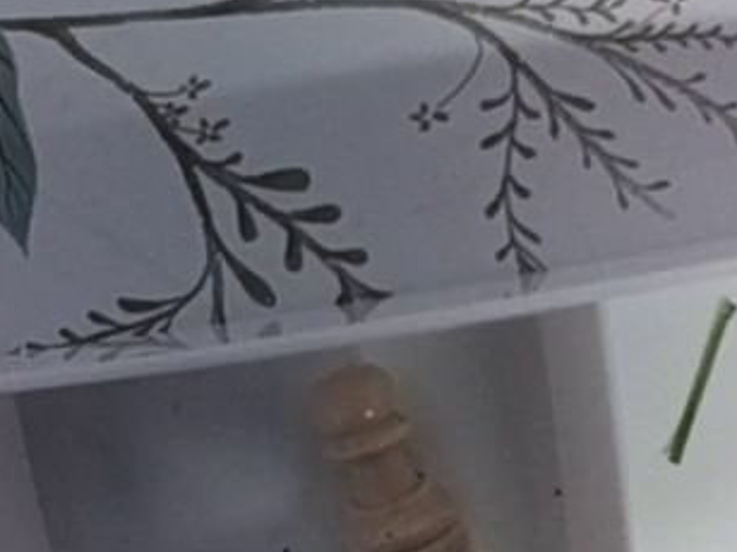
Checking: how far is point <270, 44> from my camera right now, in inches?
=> ~4.4 in
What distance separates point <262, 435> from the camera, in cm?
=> ~11.4 cm
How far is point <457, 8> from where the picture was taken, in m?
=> ~0.112 m
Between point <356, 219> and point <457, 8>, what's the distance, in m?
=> ~0.033 m
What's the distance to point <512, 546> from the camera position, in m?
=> ~0.115 m
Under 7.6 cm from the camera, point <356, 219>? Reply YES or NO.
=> NO
